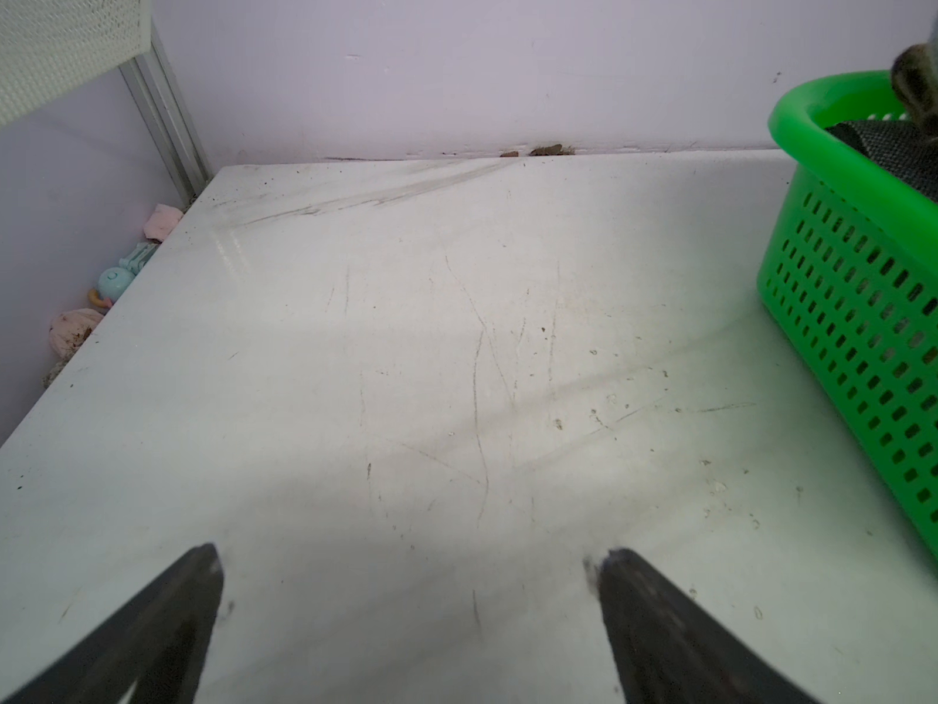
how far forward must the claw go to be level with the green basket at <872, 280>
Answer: 9.4 cm
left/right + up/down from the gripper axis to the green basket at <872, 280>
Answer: 18.7 cm to the right, 3.8 cm up
